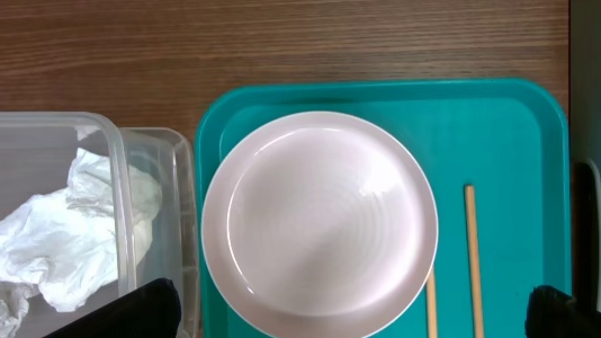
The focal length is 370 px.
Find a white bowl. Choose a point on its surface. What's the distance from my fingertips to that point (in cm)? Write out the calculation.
Where the fingertips would meet: at (350, 299), depth ≈ 9.5 cm
White bowl: at (320, 227), depth ≈ 30.4 cm
Ahead = object depth - fingertip depth = 30.4 - 9.5 = 20.9 cm
Right of the fingertips ≈ -2.8 cm
Down from the fingertips ≈ 1.3 cm
Straight-line distance = sqrt(ahead^2 + right^2 + down^2) = sqrt(20.9^2 + (-2.8)^2 + 1.3^2) = 21.1 cm
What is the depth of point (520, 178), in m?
0.309
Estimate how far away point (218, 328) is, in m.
0.301
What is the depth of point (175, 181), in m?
0.299
